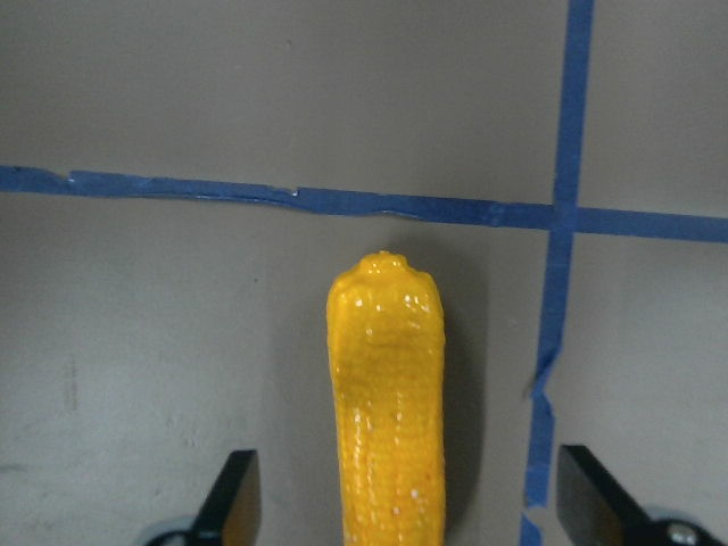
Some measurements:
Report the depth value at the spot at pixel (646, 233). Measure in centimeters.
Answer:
Around 20.5 centimetres
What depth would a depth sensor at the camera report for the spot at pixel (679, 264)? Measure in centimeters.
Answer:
Around 20.7 centimetres
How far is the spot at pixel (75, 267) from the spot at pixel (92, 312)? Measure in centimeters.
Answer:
Around 1.9 centimetres
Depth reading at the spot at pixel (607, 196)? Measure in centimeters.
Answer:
Around 20.3 centimetres
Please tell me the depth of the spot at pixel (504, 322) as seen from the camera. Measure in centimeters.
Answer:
Around 20.8 centimetres
